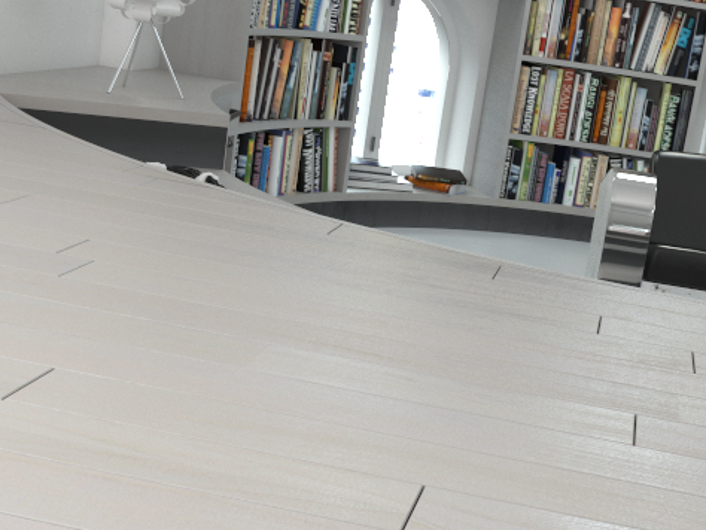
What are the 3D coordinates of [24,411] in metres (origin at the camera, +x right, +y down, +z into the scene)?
(-0.35, 0.16, 1.44)

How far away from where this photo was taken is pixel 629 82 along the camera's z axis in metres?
6.62

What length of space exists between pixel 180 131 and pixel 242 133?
4.12 ft

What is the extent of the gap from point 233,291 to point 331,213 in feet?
13.5

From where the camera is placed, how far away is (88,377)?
5.16ft

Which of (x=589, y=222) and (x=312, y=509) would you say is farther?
(x=589, y=222)

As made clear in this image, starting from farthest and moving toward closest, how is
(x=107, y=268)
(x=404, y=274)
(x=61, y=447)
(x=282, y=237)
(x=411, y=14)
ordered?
1. (x=411, y=14)
2. (x=282, y=237)
3. (x=404, y=274)
4. (x=107, y=268)
5. (x=61, y=447)

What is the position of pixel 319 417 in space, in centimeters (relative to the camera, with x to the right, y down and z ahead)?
(-4, 18, 154)

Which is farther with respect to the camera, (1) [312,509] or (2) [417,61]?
(2) [417,61]

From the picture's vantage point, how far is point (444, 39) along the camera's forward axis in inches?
655

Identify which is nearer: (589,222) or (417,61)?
(589,222)

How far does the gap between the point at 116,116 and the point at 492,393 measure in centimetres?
257

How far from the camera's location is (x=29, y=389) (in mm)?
1507

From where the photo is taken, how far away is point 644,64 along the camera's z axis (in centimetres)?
661

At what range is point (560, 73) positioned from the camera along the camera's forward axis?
661 cm

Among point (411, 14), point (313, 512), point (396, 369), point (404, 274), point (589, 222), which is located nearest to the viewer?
point (313, 512)

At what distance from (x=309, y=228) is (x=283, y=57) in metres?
3.20

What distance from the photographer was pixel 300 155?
5.98 metres

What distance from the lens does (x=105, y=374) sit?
159 cm

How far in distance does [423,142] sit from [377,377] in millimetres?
25820

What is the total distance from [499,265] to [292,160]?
11.4ft

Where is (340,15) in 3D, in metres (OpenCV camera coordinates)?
(-0.05, -1.11, 5.90)

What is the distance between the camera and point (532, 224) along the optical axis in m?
6.73
